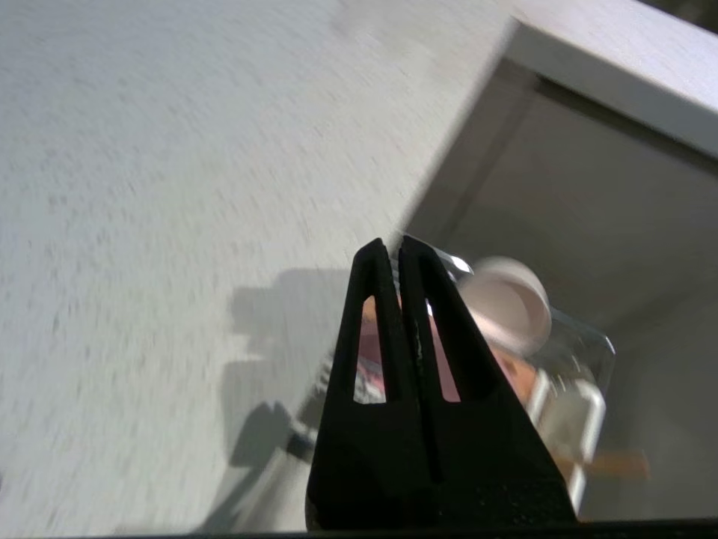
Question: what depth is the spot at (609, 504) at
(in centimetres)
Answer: 53.4

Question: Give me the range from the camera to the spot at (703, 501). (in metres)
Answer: 0.422

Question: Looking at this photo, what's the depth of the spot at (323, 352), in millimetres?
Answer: 269

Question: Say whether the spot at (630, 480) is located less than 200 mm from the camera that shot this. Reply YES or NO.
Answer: NO

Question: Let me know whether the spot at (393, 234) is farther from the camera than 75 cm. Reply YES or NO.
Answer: NO

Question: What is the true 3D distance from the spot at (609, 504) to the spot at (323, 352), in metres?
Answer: 0.453

